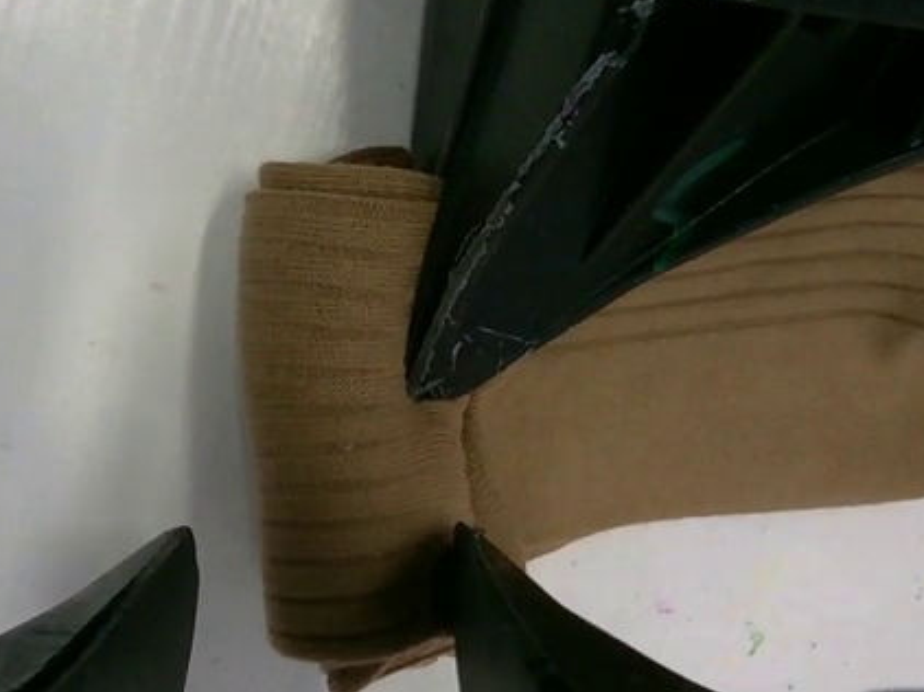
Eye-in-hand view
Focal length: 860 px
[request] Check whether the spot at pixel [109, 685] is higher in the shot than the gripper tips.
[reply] no
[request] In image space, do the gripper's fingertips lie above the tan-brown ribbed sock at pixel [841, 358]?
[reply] no
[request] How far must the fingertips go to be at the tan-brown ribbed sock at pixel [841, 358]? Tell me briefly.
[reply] approx 12.5 cm
